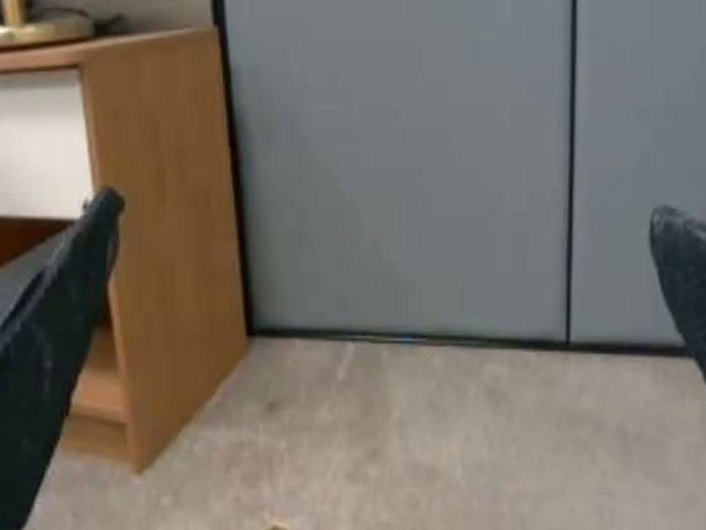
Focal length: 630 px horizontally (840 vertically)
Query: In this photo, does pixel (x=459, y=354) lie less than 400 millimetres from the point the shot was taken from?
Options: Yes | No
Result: No
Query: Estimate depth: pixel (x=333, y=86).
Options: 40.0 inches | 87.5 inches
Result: 40.0 inches
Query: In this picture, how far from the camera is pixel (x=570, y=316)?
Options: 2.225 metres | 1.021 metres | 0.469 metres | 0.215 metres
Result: 1.021 metres
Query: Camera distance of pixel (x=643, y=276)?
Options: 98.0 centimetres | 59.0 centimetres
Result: 98.0 centimetres
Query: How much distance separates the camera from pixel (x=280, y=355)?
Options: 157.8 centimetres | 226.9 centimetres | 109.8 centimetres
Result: 109.8 centimetres
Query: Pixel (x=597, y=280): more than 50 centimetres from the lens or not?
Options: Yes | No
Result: Yes
